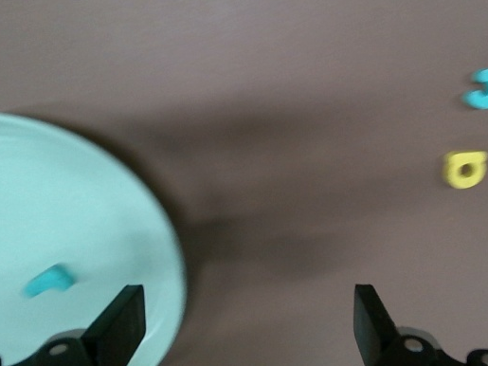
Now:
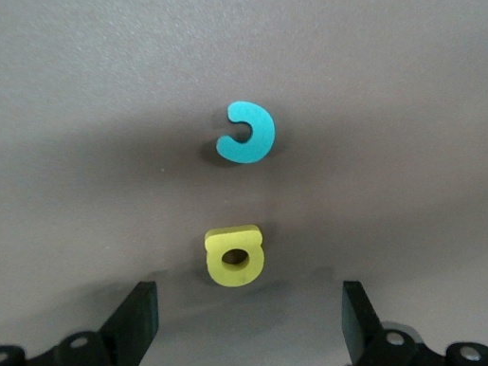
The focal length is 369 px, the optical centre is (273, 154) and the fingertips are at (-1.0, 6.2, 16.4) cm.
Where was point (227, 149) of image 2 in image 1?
[474, 99]
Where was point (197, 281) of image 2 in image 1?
[435, 185]
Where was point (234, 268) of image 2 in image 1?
[463, 176]
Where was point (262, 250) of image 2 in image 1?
[486, 165]
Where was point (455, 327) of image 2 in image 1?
out of view
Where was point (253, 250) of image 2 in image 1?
[480, 165]
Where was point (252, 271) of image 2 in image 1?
[475, 178]
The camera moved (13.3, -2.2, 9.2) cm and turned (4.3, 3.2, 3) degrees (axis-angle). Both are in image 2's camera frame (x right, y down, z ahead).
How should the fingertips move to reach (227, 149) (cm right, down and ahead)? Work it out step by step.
In image 1: (474, 99)
Lens distortion: small
With the camera's turn undone = (474, 99) rotated by (-4.3, -3.2, -3) degrees = (444, 119)
Shift in x = 444 - 227 = 217 px
Pixels from centre = 444 - 273 = 171 px
Depth = (focal length * move right - pixels from centre * move ahead) / shift = (369 * 13.3 - 171 * 9.2) / 217 = (4907.7 - 1573.2) / 217 = 3334.5 / 217 = 15.4 cm
Right of the camera = (x - centre x) * depth / focal length = (227 - 273) * 15.4 / 369 = -1.9 cm
Down from the camera = (y - centre y) * depth / focal length = (149 - 154) * 15.4 / 369 = -0.2 cm
Offset = (right, down, depth) - fingertips = (-1.9, -0.2, 15.4) - (-1.0, 6.2, 16.4) = (-0.9, -6.4, -1.0) cm
Between the fingers? no
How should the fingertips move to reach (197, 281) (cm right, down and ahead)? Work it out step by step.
In image 1: (435, 185)
Lens distortion: small
With the camera's turn undone = (435, 185) rotated by (-4.3, -3.2, -3) degrees = (414, 204)
Shift in x = 414 - 197 = 217 px
Pixels from centre = 414 - 273 = 141 px
Depth = (focal length * move right - pixels from centre * move ahead) / shift = (369 * 13.3 - 141 * 9.2) / 217 = (4907.7 - 1297.2) / 217 = 3610.5 / 217 = 16.6 cm
Right of the camera = (x - centre x) * depth / focal length = (197 - 273) * 16.6 / 369 = -3.4 cm
Down from the camera = (y - centre y) * depth / focal length = (281 - 154) * 16.6 / 369 = 5.7 cm
Offset = (right, down, depth) - fingertips = (-3.4, 5.7, 16.6) - (-1.0, 6.2, 16.4) = (-2.4, -0.5, 0.2) cm
Between the fingers? maybe
